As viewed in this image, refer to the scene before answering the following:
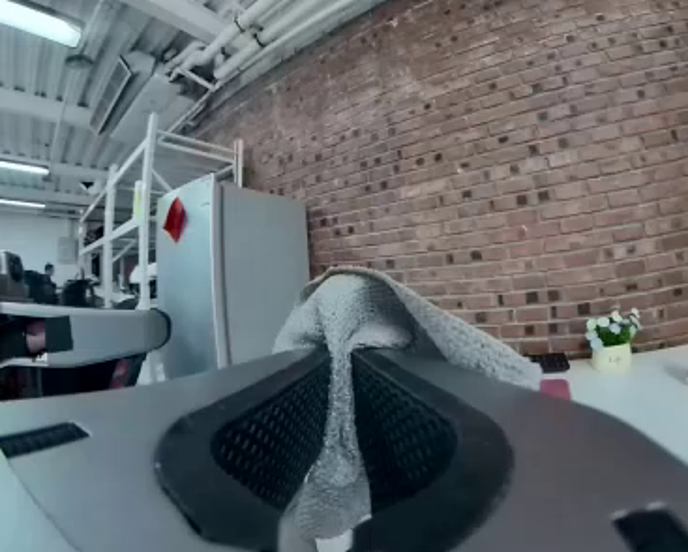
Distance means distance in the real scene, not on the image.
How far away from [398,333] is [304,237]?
128.9 cm

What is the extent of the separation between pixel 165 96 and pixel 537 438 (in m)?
2.58

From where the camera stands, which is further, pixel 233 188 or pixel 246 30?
pixel 246 30

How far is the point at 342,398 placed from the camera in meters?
0.12

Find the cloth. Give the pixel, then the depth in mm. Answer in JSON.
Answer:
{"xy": [349, 314], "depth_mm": 114}

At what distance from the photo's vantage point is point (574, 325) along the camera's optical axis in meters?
0.86

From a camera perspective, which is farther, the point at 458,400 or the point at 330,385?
the point at 330,385

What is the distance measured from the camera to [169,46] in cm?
148.1

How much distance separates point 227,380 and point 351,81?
1.53 m

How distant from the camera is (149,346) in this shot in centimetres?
16.9

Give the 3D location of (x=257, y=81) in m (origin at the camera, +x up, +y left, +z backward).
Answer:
(1.334, 0.626, -1.628)

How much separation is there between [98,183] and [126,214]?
138.6 cm

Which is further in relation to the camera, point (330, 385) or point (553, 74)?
point (553, 74)

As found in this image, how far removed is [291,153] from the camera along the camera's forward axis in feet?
4.87

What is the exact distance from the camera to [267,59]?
1.52m

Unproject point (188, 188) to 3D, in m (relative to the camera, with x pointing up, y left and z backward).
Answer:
(0.320, 0.620, -0.997)

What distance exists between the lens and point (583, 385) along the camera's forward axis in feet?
2.20

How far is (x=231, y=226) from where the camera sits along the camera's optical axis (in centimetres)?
100.1
